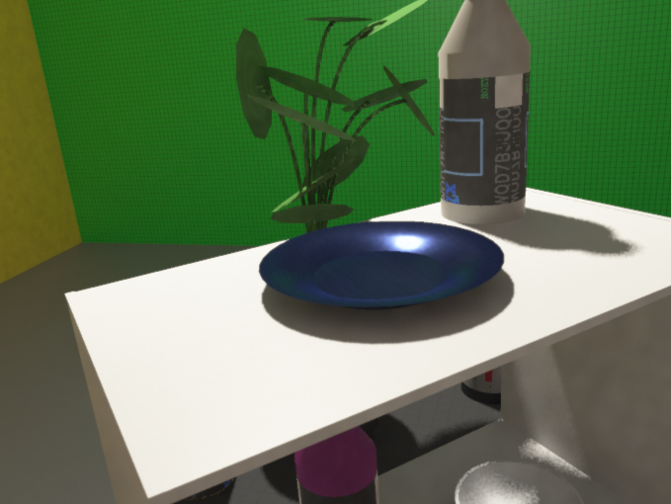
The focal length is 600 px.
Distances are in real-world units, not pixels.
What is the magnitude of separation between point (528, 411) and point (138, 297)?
0.424 m

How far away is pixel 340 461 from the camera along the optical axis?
1.428 ft

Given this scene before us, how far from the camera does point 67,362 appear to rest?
266.6cm

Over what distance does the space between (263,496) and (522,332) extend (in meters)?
0.377

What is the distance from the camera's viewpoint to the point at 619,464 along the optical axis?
0.533m

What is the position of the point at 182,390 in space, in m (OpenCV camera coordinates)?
(-0.070, 0.063, 0.269)

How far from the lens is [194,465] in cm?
22.0

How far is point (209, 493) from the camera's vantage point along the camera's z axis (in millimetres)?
575

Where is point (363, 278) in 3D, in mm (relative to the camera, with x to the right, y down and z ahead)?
(17, 16, 370)

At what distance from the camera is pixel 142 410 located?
0.842 feet

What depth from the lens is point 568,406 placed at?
569mm

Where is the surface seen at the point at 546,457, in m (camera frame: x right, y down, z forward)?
(0.208, 0.202, 0.596)

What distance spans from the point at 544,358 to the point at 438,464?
0.147 metres

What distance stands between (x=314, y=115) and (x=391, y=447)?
1.153 feet

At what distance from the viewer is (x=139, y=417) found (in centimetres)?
25.2

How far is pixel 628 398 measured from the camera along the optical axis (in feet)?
1.670

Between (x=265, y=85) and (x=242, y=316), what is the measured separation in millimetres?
274

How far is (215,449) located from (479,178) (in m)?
0.304
